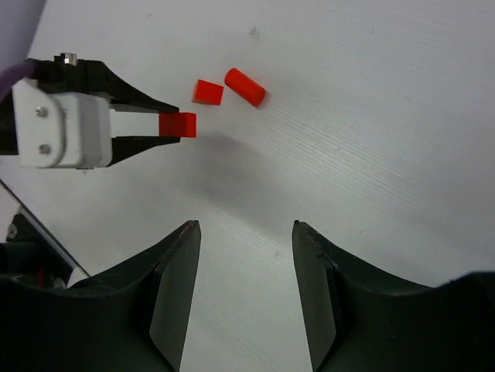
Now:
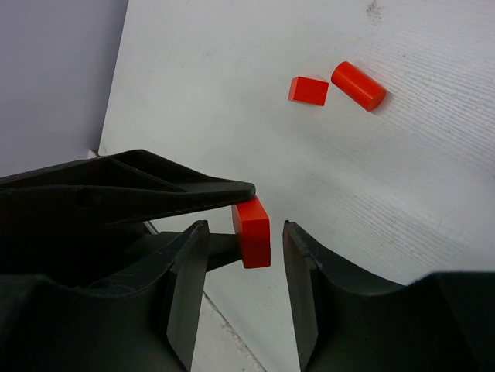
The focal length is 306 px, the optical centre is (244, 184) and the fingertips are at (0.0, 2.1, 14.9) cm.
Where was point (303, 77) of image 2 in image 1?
[203, 81]
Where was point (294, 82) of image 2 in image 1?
[196, 85]
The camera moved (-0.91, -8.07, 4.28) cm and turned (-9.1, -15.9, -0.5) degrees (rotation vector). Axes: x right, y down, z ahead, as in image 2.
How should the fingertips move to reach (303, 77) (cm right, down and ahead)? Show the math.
In image 1: (203, 81)
Lens distortion: small
Without the rotation = (203, 81) rotated by (9.1, 15.9, 0.5) degrees = (290, 23)
Parallax in y = 23 - 77 = -54 px
Pixels from centre = 23 - 184 = -161 px
Depth = (focal length * move down - pixels from centre * move ahead) / parallax = (306 * (-8.07) - (-161) * 4.28) / (-54) = (-2469.42 - (-689.08)) / (-54) = -1780.34 / (-54) = 33.0 cm
Right of the camera = (x - centre x) * depth / focal length = (303 - 244) * 33.0 / 306 = 6.4 cm
Down from the camera = (y - centre y) * depth / focal length = (77 - 184) * 33.0 / 306 = -11.5 cm
Offset = (right, down, depth) - fingertips = (6.4, -11.5, 33.0) - (0.0, 2.1, 14.9) = (6.4, -13.6, 18.1) cm
Would the fingertips close on that exact spot? no
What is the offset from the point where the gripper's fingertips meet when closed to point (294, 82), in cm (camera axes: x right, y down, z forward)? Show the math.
In image 1: (196, 85)
Lens distortion: small
Without the rotation = (196, 85) rotated by (9.1, 15.9, 0.5) degrees = (282, 28)
Parallax in y = 28 - 82 = -54 px
Pixels from centre = 28 - 184 = -156 px
Depth = (focal length * move down - pixels from centre * move ahead) / parallax = (306 * (-8.07) - (-156) * 4.28) / (-54) = (-2469.42 - (-667.68)) / (-54) = -1801.74 / (-54) = 33.4 cm
Right of the camera = (x - centre x) * depth / focal length = (294 - 244) * 33.4 / 306 = 5.5 cm
Down from the camera = (y - centre y) * depth / focal length = (82 - 184) * 33.4 / 306 = -11.1 cm
Offset = (right, down, depth) - fingertips = (5.5, -11.1, 33.4) - (0.0, 2.1, 14.9) = (5.5, -13.2, 18.5) cm
Would the fingertips close on that exact spot? no
